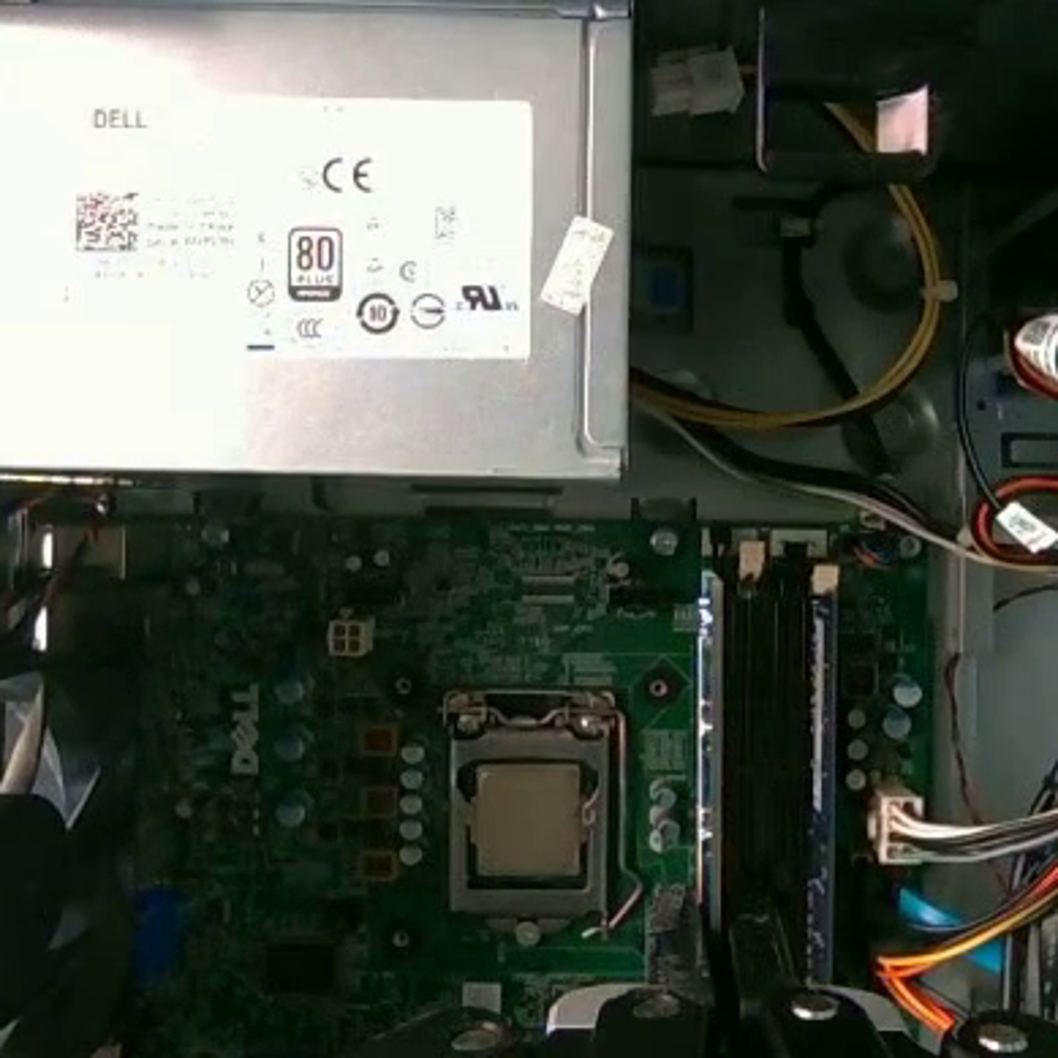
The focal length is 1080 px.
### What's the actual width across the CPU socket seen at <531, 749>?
roughly 4.7 centimetres

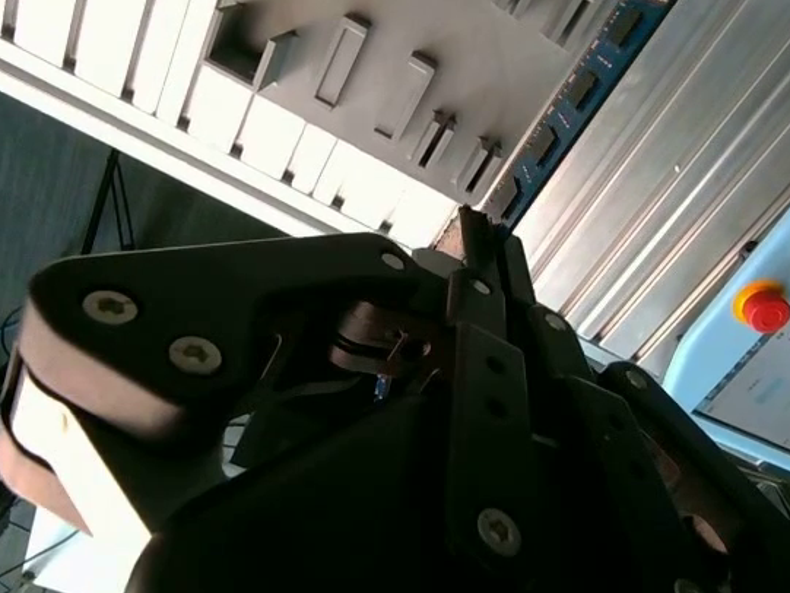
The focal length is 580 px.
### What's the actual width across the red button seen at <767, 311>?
roughly 2.9 centimetres

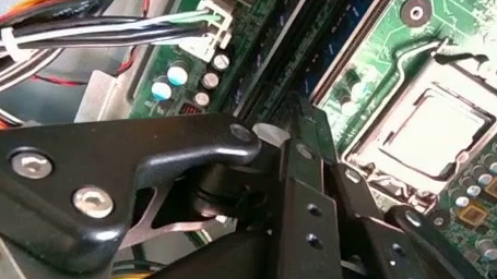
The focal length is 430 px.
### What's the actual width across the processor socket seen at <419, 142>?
roughly 5.7 centimetres

